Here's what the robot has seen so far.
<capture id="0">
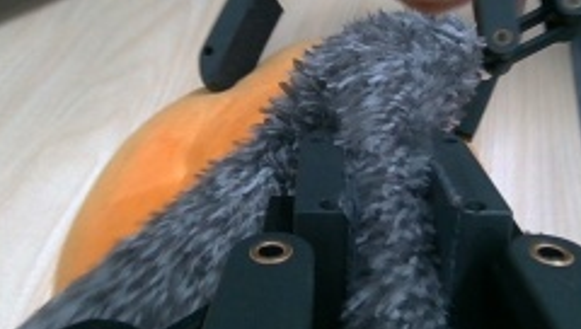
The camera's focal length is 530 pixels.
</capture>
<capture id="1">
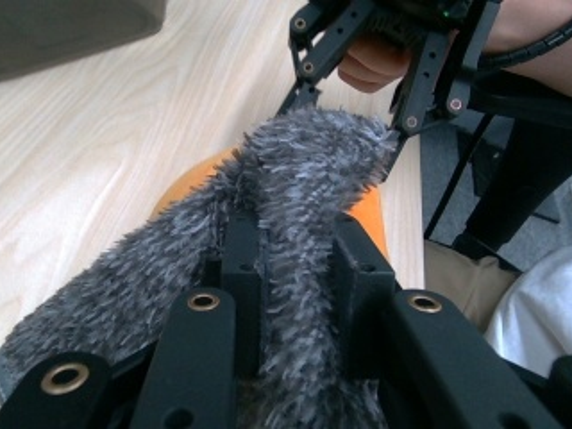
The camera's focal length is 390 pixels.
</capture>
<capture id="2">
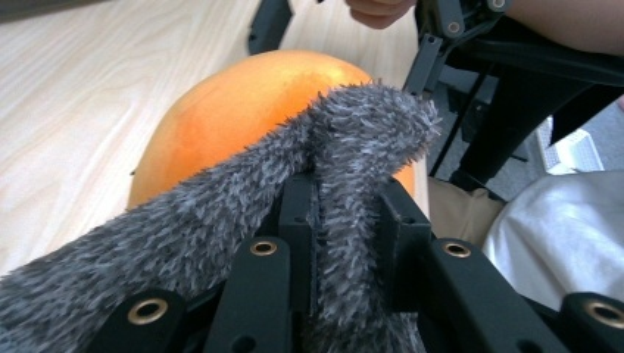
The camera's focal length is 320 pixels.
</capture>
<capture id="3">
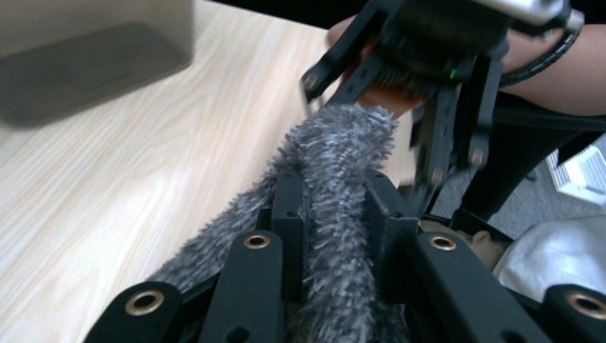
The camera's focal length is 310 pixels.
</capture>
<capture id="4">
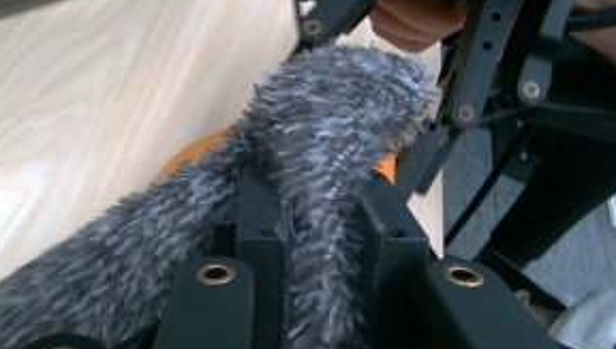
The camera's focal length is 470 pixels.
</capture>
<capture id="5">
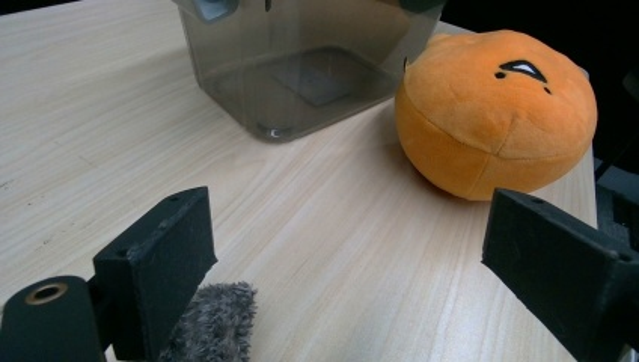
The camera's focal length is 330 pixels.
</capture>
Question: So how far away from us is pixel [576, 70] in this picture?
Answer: 0.204 m.

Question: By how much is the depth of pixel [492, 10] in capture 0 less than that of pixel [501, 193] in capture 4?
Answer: 1.155 m.

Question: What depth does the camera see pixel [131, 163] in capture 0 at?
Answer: 0.151 m.

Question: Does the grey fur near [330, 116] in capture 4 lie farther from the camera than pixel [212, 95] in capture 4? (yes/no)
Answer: No.

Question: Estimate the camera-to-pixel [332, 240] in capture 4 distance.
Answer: 0.088 m.

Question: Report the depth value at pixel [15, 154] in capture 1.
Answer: 0.253 m.

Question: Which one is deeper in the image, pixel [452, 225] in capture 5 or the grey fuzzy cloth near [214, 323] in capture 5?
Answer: Pixel [452, 225] in capture 5.

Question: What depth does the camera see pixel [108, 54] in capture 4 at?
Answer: 0.287 m.

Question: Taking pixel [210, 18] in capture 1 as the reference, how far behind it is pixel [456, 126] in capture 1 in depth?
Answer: 1.136 m.

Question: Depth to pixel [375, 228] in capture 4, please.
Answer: 0.082 m.

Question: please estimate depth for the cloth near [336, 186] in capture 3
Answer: 0.091 m.

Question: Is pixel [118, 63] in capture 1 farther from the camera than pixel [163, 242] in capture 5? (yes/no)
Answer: Yes.

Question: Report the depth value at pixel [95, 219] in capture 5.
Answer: 0.193 m.

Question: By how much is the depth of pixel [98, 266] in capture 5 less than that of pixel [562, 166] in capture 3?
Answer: 1.176 m.

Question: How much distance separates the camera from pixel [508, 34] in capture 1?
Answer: 0.283 m.

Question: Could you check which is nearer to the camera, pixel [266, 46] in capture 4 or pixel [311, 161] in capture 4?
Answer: Pixel [311, 161] in capture 4.

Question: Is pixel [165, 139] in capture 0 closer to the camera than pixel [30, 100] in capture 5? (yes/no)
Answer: Yes.

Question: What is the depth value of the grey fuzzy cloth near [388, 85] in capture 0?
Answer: 0.100 m.

